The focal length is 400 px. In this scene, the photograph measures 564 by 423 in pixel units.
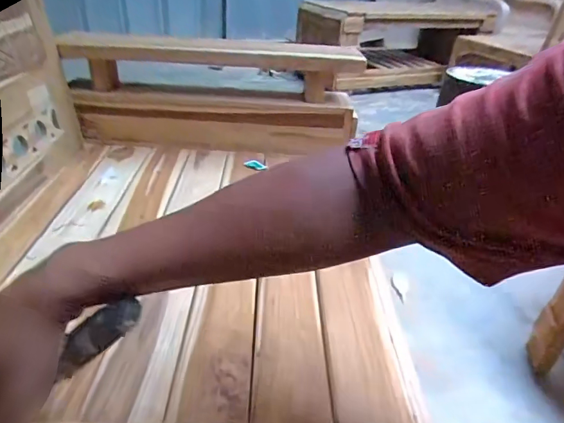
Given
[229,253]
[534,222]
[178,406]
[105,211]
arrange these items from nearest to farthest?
[534,222] → [229,253] → [178,406] → [105,211]

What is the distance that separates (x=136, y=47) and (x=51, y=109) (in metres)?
0.175

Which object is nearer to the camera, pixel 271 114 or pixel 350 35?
pixel 271 114

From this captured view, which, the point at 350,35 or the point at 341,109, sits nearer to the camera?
the point at 341,109

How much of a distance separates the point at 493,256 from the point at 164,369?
0.301 m

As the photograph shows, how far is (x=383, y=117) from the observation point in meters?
2.324

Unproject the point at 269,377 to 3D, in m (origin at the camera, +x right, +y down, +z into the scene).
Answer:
(-0.012, 0.163, 0.397)

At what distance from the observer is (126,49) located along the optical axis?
2.275 ft

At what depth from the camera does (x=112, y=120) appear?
0.751m

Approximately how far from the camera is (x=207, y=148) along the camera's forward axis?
814mm

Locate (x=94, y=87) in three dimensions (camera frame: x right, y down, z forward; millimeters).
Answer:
(-354, -235, 762)

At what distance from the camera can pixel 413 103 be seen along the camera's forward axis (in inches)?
103.74

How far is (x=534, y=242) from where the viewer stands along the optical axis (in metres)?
0.247

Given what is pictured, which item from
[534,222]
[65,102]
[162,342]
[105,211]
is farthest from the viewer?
[65,102]

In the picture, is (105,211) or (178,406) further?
(105,211)

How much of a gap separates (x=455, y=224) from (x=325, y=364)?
22.8cm

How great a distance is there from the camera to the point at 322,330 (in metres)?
0.434

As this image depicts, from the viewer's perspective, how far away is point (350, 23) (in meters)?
2.166

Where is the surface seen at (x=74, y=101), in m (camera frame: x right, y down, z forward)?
(-0.371, -0.196, 0.723)

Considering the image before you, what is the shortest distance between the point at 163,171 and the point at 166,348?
393 mm

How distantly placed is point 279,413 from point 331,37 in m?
2.548

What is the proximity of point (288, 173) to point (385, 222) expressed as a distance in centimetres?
7.3

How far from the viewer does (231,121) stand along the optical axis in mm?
760
